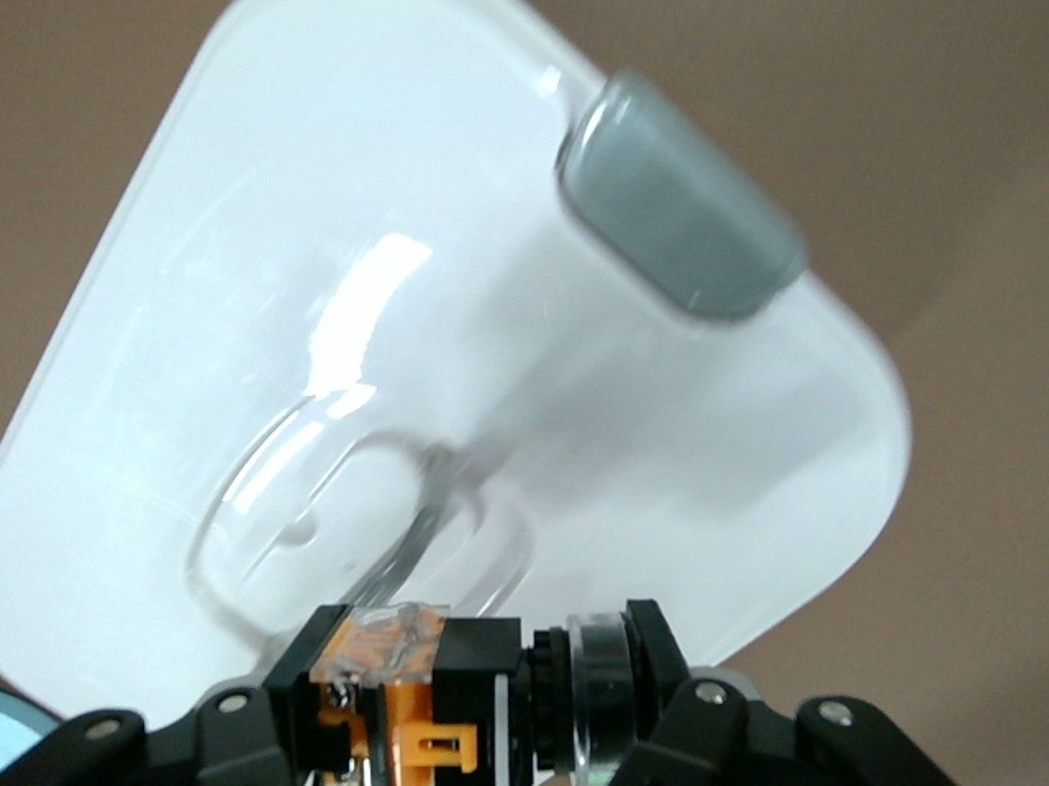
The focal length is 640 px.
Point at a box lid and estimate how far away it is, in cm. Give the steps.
Position in the image: (412, 328)
Edges: (40, 363), (889, 363)
Size in pixels = 889 - 40 = 849 px
Actual size ≈ 25.4 cm
Depth = focal length * actual size / size in pixels = 640 * 25.4 / 849 = 19.1 cm
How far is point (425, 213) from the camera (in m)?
0.166
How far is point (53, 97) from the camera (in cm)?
32.0
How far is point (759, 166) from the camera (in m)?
0.289
